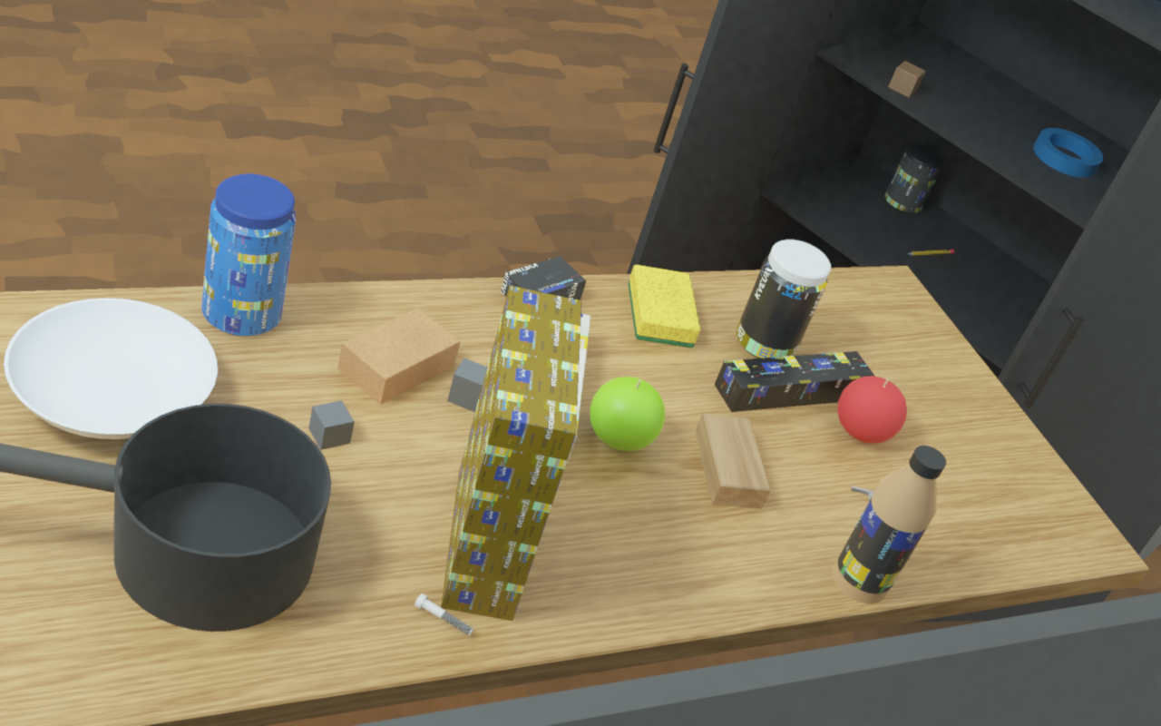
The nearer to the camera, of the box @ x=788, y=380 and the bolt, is the bolt.
